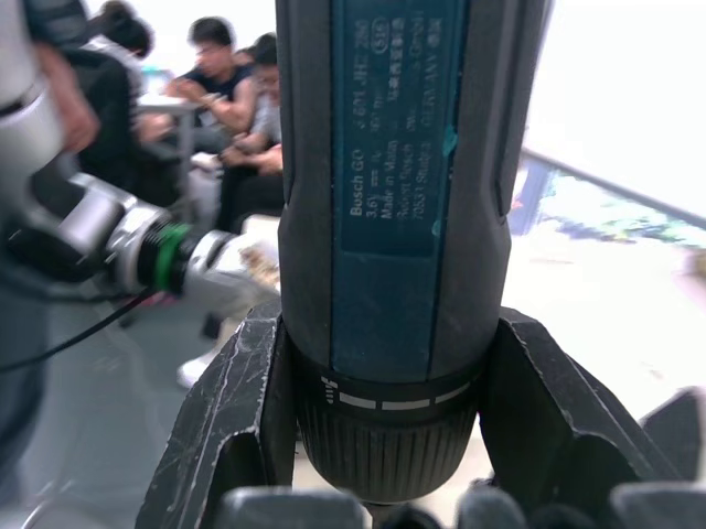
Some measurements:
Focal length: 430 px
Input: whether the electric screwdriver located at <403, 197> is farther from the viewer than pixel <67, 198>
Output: No.
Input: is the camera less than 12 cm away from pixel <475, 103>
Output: Yes.
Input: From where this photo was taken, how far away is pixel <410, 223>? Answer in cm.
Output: Pixel <410, 223> has a depth from the camera of 6.0 cm.
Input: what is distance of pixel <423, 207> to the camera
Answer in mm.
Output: Pixel <423, 207> appears at a camera distance of 59 mm.
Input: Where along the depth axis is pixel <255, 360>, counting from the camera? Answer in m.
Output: Pixel <255, 360> appears at a camera distance of 0.065 m.
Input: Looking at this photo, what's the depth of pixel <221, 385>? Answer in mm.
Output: From where the picture was taken, pixel <221, 385> is about 63 mm away.
